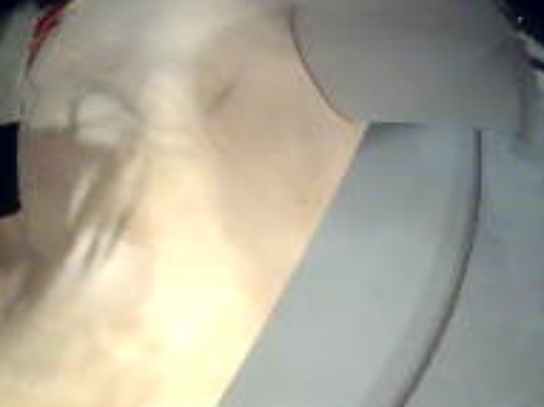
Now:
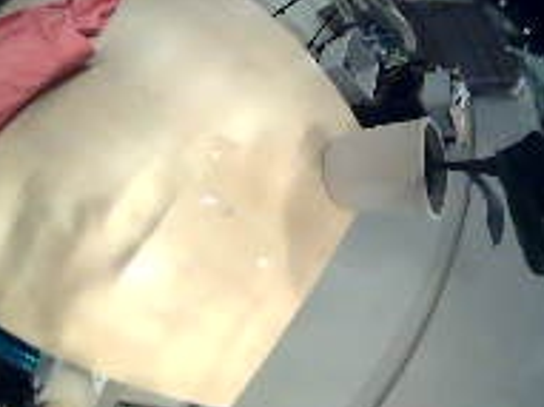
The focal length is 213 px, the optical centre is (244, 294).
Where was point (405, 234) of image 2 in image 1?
[409, 189]
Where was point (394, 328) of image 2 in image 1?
[405, 318]
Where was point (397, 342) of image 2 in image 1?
[410, 339]
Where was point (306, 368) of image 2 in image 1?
[286, 375]
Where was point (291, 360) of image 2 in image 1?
[267, 363]
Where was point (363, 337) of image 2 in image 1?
[362, 331]
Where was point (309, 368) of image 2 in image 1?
[290, 375]
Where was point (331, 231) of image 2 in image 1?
[324, 156]
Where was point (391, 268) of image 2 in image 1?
[395, 234]
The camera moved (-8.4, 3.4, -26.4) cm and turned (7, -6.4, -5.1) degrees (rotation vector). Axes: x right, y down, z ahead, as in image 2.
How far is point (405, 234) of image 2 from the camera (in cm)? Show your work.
Same point in image 1: (409, 189)
Lens distortion: too large to triangulate
Estimated depth ≈ 77.0 cm
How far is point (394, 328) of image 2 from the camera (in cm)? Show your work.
Same point in image 1: (405, 318)
Lens distortion: too large to triangulate
Estimated depth ≈ 68.0 cm
